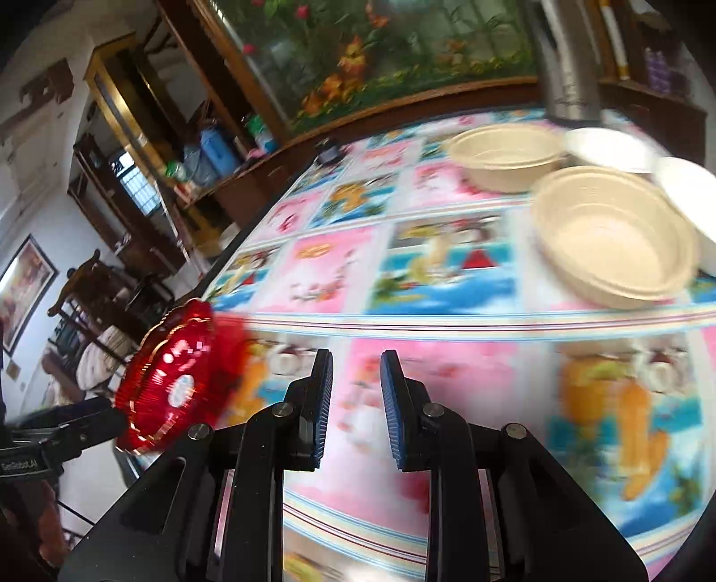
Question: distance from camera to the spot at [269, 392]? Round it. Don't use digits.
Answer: Eight inches.

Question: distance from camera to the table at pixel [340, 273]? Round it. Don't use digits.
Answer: Eleven inches.

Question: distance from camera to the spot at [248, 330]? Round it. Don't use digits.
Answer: Eleven inches.

